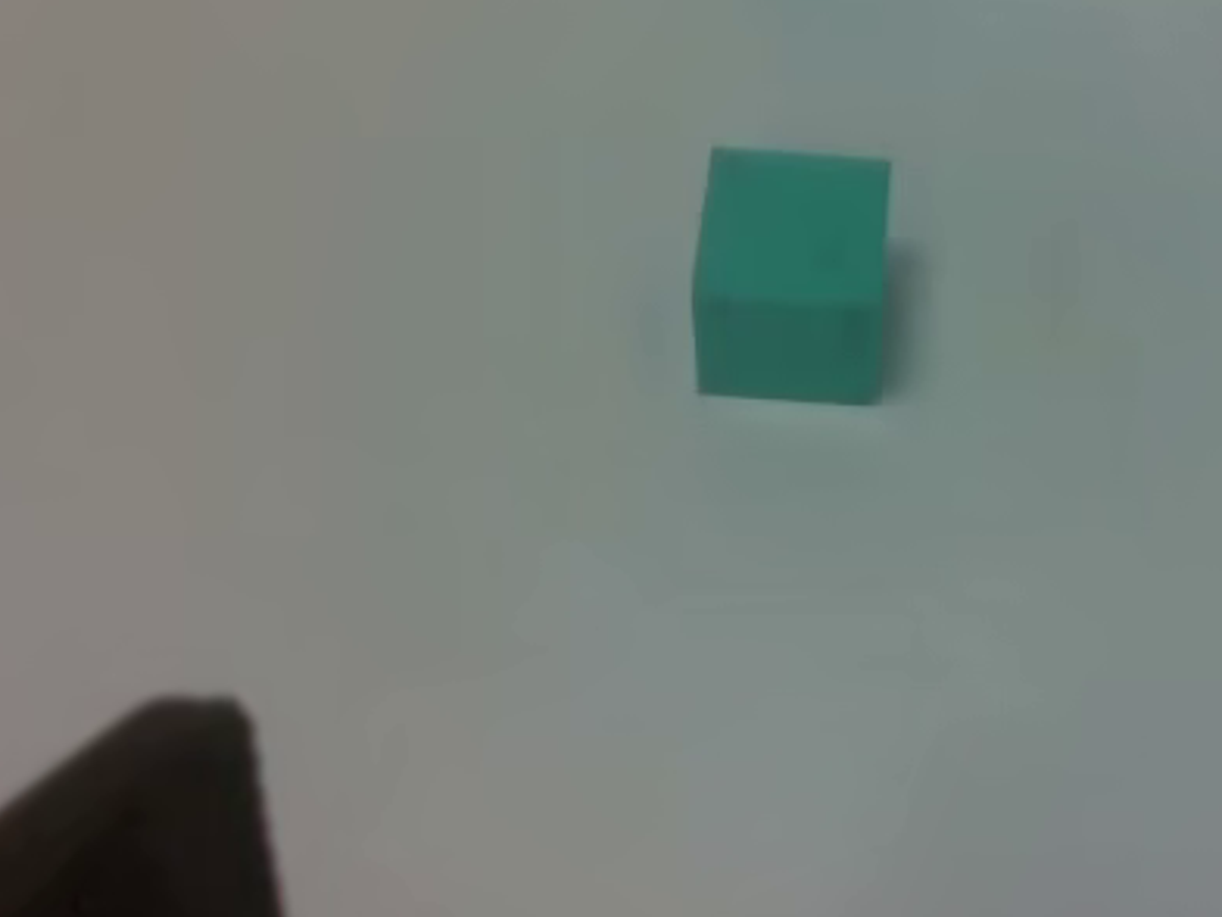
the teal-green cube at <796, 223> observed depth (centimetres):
40.5
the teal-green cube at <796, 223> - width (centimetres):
4.0
